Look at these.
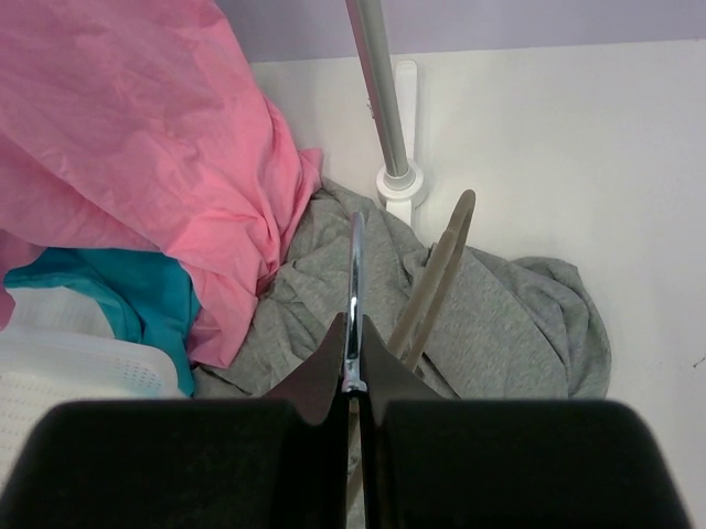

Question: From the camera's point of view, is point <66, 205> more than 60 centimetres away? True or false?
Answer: False

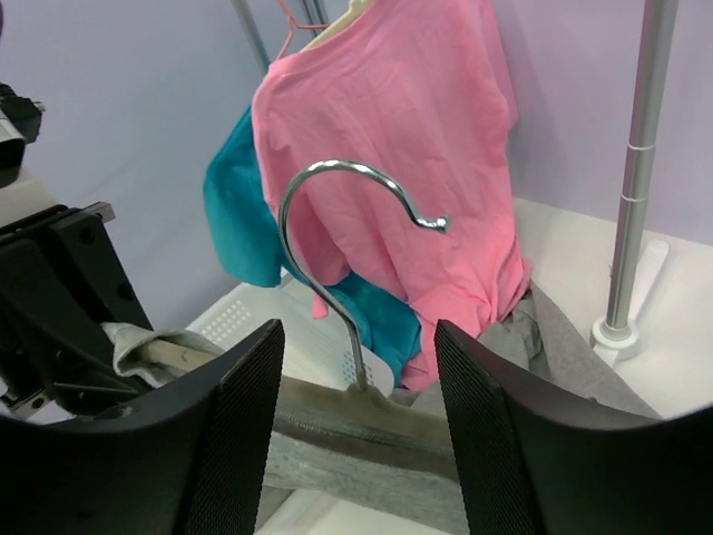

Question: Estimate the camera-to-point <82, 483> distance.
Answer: 4.9 centimetres

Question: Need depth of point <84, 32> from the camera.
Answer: 59.3 centimetres

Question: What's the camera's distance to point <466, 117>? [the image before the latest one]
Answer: 54.0 centimetres

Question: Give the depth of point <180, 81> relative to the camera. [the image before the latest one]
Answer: 43.8 centimetres

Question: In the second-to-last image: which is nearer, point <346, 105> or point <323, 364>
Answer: Point <323, 364>

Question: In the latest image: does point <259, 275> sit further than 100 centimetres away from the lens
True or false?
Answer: False

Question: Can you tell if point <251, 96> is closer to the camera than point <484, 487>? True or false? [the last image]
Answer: False

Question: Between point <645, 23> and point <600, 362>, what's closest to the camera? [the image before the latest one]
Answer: Point <600, 362>

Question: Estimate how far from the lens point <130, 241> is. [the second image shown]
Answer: 74.3 centimetres

